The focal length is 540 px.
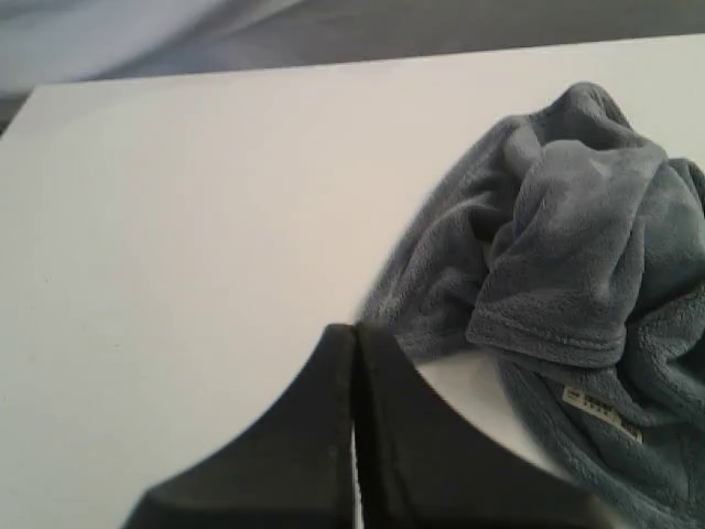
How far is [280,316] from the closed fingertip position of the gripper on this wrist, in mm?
347

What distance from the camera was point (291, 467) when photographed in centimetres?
6.2

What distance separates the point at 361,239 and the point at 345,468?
1.449ft

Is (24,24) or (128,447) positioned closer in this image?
(128,447)

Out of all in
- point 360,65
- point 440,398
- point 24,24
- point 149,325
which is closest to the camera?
point 440,398

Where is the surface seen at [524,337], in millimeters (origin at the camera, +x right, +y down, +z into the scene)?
(115, 64, 358)

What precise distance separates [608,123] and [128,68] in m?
0.999

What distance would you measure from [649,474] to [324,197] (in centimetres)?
35.0

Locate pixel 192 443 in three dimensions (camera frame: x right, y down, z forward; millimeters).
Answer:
(-115, 149, 399)

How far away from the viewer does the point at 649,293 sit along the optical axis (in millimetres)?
368

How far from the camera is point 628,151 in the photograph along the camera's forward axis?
1.336ft

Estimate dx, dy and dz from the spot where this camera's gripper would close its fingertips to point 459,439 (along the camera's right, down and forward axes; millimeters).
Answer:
(13, -6, -49)

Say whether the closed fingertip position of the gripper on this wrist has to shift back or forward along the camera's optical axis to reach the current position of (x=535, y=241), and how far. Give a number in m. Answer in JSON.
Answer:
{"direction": "forward", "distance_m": 0.243}

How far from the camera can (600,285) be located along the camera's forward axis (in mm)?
339

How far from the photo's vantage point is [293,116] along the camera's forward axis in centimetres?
63.4

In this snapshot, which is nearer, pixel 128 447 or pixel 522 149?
pixel 128 447

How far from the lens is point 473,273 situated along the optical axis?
17.11 inches

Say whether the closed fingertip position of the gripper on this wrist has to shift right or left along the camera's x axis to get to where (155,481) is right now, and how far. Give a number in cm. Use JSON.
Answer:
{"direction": "left", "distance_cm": 13.8}

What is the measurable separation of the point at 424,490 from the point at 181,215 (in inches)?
20.96

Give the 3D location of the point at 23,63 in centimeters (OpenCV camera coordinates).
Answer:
(-68.0, -36.8, 114.1)

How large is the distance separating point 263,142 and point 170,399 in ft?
0.990

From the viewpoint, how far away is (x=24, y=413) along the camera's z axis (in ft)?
1.424

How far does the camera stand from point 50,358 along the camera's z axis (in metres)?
0.464

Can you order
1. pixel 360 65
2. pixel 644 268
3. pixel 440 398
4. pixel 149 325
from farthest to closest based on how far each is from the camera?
pixel 360 65, pixel 149 325, pixel 644 268, pixel 440 398

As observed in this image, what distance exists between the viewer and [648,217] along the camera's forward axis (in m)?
0.368

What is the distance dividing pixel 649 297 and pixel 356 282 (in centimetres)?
22.2

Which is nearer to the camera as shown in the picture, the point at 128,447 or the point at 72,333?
the point at 128,447
